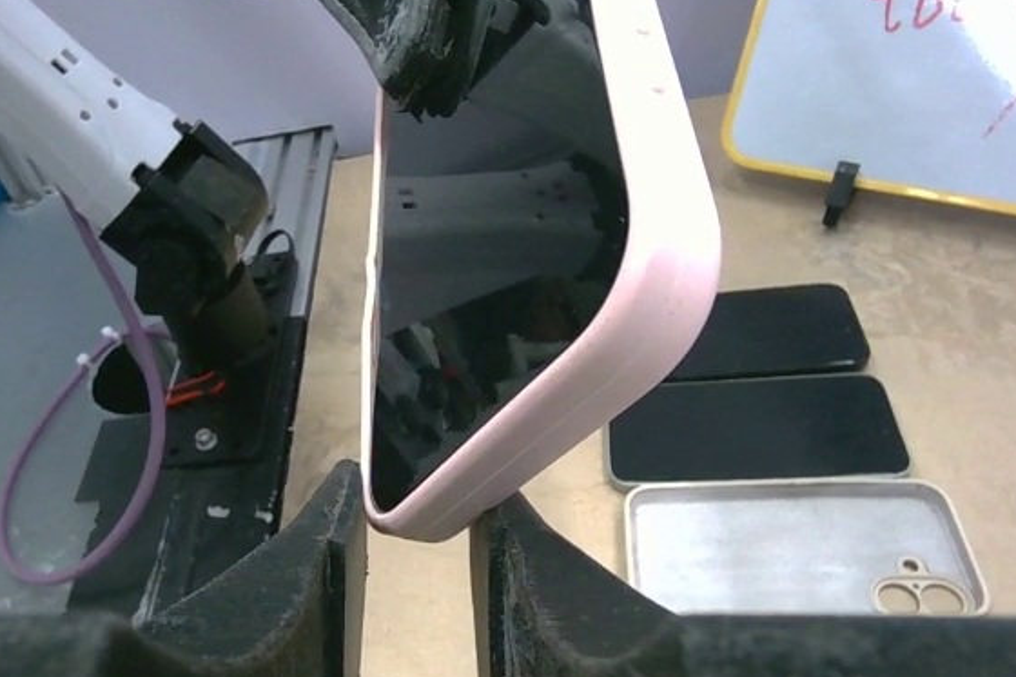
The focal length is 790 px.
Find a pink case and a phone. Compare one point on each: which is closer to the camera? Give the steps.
Pink case: at (630, 347), depth ≈ 8.1 cm
Phone: at (784, 427), depth ≈ 41.3 cm
Depths: 8.1 < 41.3
Closer to the camera: pink case
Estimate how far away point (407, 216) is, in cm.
14.7
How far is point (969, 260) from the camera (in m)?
0.479
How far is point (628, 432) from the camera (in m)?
0.431
